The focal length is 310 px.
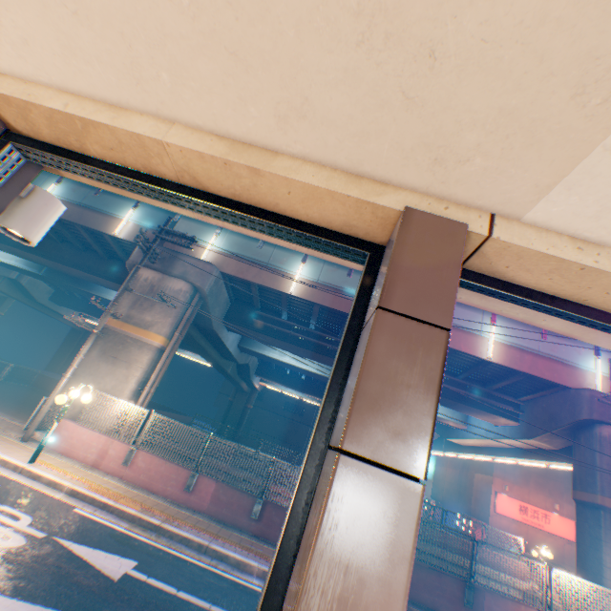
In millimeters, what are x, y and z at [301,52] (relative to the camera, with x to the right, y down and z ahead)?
(-17, -977, 1182)

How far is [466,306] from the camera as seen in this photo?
15539 mm

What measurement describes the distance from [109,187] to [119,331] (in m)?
13.5

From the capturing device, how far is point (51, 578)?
502 centimetres

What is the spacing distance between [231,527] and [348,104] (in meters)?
11.6

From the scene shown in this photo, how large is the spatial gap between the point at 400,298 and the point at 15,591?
7.08 m

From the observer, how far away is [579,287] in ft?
5.15

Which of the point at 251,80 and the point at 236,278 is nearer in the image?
the point at 251,80

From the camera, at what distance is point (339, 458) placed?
1.04m

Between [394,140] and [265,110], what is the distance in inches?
24.5

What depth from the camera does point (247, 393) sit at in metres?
42.2

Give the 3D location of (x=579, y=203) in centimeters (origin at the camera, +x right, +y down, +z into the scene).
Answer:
(120, -45, 134)

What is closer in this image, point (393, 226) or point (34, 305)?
point (393, 226)

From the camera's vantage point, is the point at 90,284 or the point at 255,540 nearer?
the point at 255,540

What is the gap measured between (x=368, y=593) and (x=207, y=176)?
1.97 metres

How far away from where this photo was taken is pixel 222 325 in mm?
18812

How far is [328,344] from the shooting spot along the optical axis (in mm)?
17719

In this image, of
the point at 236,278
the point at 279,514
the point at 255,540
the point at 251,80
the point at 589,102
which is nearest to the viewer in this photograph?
the point at 589,102

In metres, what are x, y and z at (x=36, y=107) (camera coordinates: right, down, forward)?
(-1.53, -1.13, 1.74)

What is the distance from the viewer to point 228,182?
69.4 inches

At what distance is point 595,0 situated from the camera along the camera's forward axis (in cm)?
83

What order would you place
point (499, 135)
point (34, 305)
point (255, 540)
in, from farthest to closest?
point (34, 305) > point (255, 540) > point (499, 135)

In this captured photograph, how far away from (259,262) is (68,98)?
47.5ft
